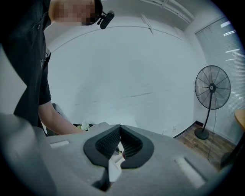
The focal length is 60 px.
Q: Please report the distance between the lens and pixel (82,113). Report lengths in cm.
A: 62.4 cm
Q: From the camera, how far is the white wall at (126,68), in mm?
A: 594 mm
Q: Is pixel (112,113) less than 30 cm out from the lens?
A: No
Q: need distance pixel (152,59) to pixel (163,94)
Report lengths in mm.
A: 440 mm
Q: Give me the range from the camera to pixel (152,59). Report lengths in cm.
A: 58.8 cm
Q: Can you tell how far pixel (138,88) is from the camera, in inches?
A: 23.5 in
